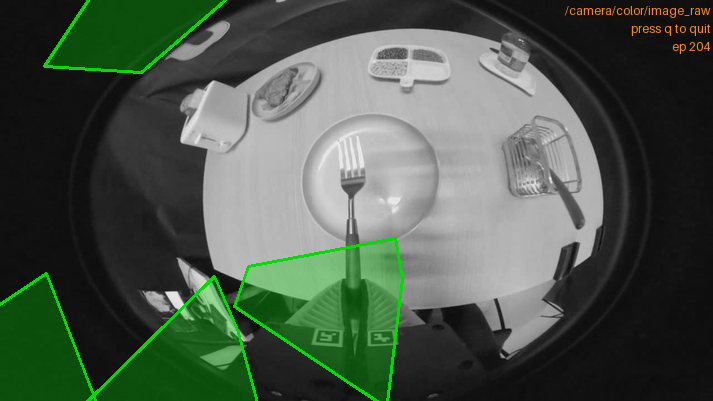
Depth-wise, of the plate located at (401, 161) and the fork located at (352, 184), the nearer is the fork.
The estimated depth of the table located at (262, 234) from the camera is 32 cm.
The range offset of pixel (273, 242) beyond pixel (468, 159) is 9 cm.
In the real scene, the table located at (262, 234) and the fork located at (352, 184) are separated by 26 cm, point to point.
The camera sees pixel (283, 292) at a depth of 30 cm.
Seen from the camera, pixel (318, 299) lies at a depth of 10 cm.
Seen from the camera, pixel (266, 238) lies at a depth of 32 cm.
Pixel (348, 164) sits 18 cm from the camera.
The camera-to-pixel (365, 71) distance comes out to 28 cm.
